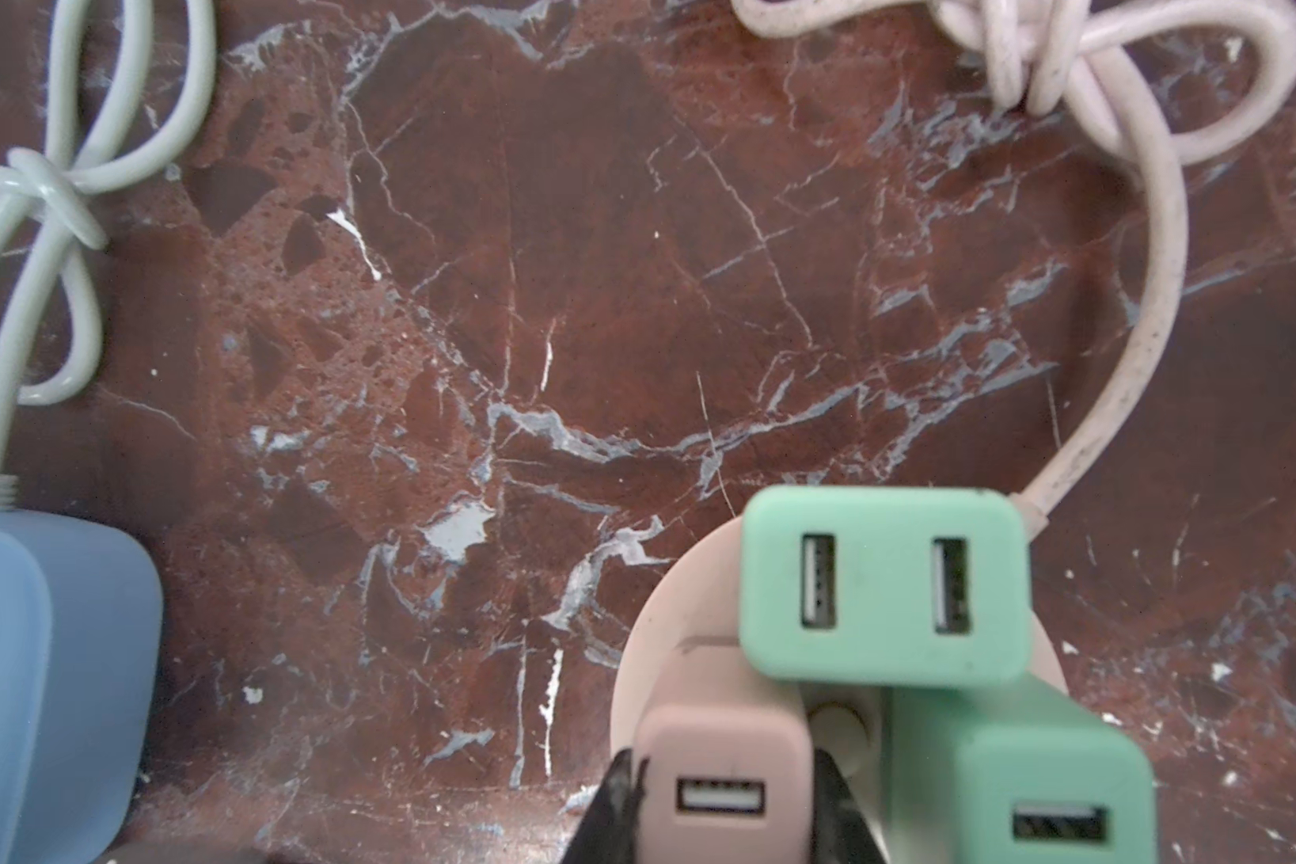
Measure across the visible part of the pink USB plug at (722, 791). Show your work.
True span ≈ 2.4 cm
Edges: (643, 791), (812, 791)
Apparent span = 812 − 643 = 169 px
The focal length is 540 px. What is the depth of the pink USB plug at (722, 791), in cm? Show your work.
Depth = focal length × true span / apparent span = 540 × 2.4 / 169 = 7.7 cm
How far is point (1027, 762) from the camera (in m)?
0.070
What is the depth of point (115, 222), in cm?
17.5
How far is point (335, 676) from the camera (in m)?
0.158
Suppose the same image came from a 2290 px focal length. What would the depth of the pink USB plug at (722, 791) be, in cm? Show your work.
Depth = focal length × true span / apparent span = 2290 × 2.4 / 169 = 32.5 cm
